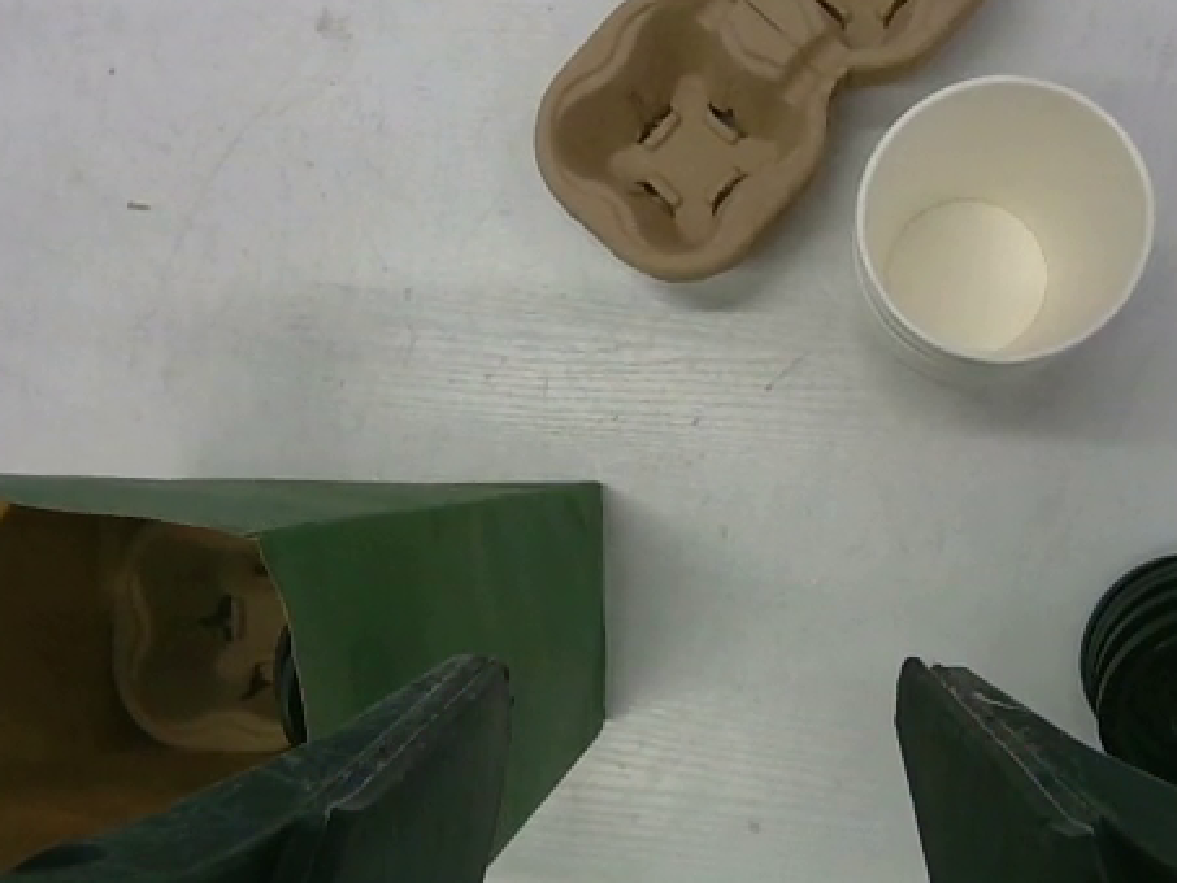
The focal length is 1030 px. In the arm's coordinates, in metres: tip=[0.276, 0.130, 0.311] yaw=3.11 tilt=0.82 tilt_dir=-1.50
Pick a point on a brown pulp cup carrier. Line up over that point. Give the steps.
Brown pulp cup carrier: at (687, 118)
Going straight down, the gripper lands at: (773, 484)
Gap right in the picture ≈ -0.038 m
Gap up in the picture ≈ 0.161 m
Picture right, in the arm's axes = (cos(yaw), sin(yaw)) = (cos(3.11), sin(3.11)) = (-1.000, 0.032)
Picture up, in the arm's axes = (-sin(yaw), cos(yaw)) = (-0.032, -1.000)
Move = gap right · picture right + gap up · picture up = -0.038 · (-1.000, 0.032) + 0.161 · (-0.032, -1.000) = (0.033, -0.162) m
Target = tip + move = (0.276, 0.130) + (0.033, -0.162) = (0.309, -0.032) m
Length of the move = √(0.033² + (-0.162)²) = 0.165 m
Already lined up (within 0.02 m)? 0.165 ≥ 0.02, so no
